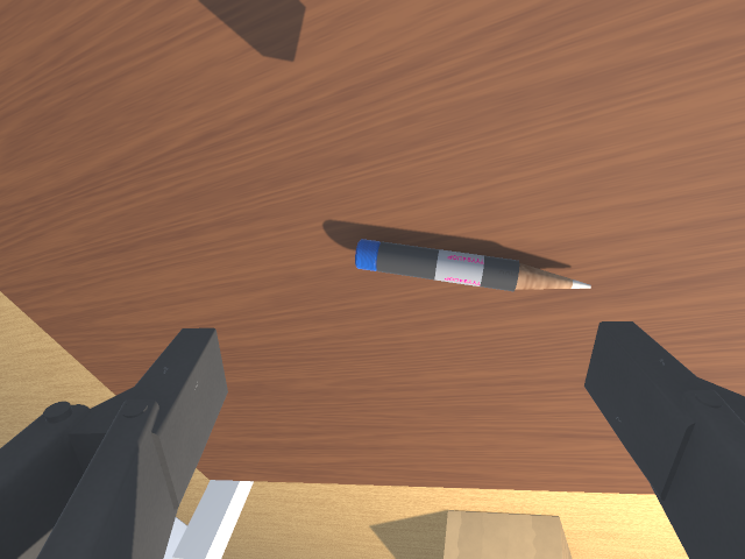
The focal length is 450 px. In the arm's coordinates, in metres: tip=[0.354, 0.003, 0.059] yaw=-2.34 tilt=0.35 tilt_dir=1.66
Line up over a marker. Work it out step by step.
Marker: at (456, 267)
Where the gripper would land: (443, 186)
Error right in the image ≈ 0.011 m
Error up in the image ≈ -0.033 m
Image right, in the arm's axes = (cos(yaw), sin(yaw)) = (cos(-2.34), sin(-2.34)) = (-0.696, -0.718)
Image up, in the arm's axes = (-sin(yaw), cos(yaw)) = (0.718, -0.696)
Move = error right × image right + error up × image up = 0.011 × (-0.696, -0.718) + (-0.033) × (0.718, -0.696) = (-0.031, 0.015) m
Goal = tip + move = (0.354, 0.003) + (-0.031, 0.015) = (0.323, 0.018) m
Distance to move = √((-0.031)² + 0.015²) = 0.034 m
Already lined up (within 0.02 m)? 0.034 ≥ 0.02, so no
